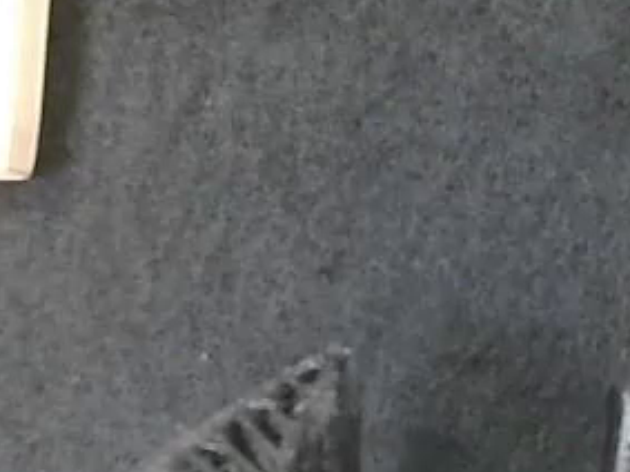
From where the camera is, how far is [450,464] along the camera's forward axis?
13.1 cm

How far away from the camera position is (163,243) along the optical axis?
13.7cm

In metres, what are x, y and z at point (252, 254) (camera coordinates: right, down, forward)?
(-0.008, 0.003, 0.136)

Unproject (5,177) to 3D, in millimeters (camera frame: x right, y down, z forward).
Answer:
(-41, -8, 139)

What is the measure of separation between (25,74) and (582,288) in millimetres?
79

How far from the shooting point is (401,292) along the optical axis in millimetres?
132

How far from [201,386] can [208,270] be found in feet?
0.050

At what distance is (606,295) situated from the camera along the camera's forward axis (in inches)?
5.01

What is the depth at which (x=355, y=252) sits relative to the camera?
0.134 m

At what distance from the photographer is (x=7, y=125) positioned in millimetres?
139

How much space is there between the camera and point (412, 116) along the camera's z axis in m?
0.133

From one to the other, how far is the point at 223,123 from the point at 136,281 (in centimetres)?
2.4

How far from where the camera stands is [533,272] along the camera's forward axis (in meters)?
0.129

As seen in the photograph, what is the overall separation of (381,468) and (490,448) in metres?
0.015

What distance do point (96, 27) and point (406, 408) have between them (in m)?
0.066

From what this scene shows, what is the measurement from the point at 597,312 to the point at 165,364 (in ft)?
0.186

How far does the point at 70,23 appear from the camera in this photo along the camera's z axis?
0.141 metres

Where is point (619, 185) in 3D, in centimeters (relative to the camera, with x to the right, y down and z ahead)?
(3.9, -0.6, 12.8)
